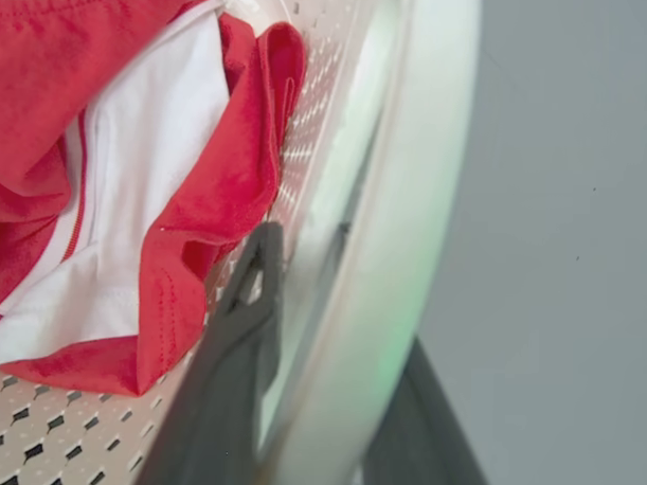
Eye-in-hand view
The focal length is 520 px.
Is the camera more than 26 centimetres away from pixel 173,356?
nope
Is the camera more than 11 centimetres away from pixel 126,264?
yep
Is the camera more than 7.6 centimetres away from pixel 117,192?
yep
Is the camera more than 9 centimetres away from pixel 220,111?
yep
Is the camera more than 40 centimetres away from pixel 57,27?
nope
